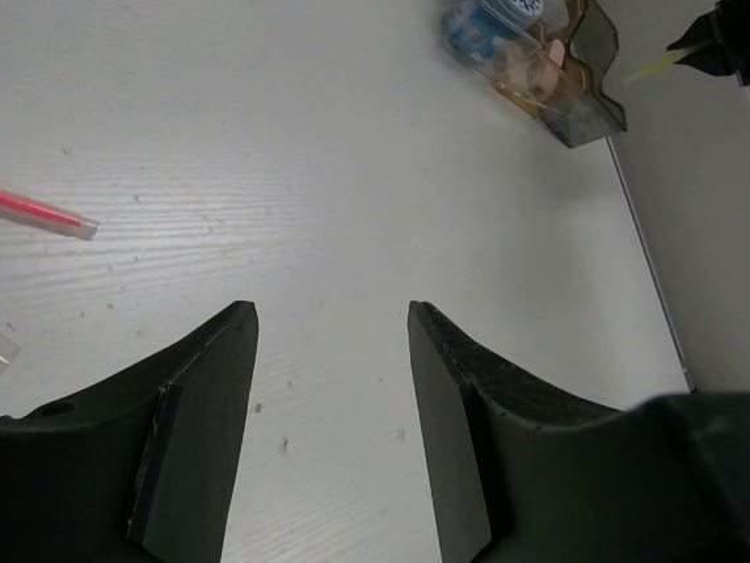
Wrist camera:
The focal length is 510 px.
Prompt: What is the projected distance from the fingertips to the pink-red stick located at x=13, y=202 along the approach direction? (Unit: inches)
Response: The pink-red stick located at x=13, y=202 is 3.5 in ahead.

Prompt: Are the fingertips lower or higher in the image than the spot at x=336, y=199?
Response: The fingertips are lower in the image.

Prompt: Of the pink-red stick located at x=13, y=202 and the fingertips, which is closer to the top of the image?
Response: The pink-red stick located at x=13, y=202 is nearer the top of the image than the fingertips.

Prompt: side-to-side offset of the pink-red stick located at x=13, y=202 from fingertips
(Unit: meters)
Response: I'd say 0.153 m to the left.

